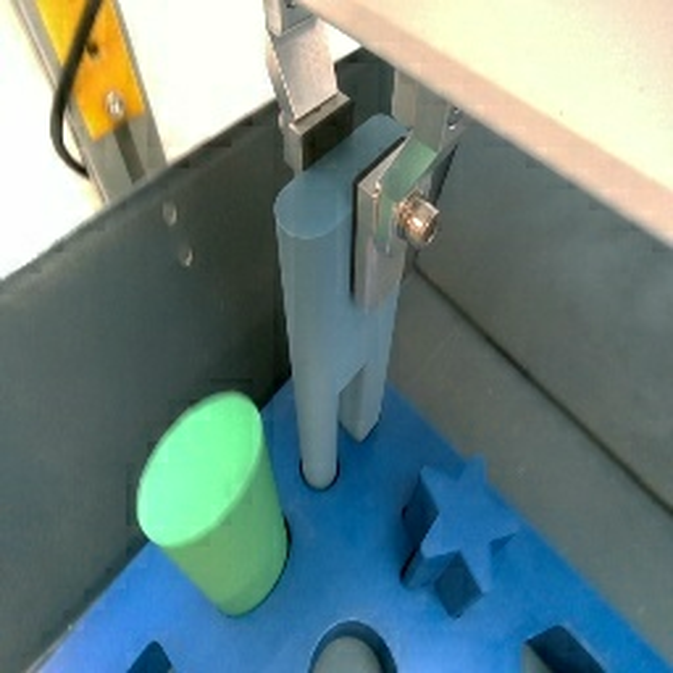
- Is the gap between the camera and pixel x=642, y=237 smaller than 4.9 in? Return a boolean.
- false
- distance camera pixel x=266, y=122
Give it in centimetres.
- 22.4 cm
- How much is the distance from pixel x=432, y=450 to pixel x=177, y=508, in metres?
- 0.157 m
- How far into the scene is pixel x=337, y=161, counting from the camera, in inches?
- 5.4 in
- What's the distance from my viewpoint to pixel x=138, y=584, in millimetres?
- 205 mm
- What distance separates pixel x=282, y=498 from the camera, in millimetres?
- 225 mm
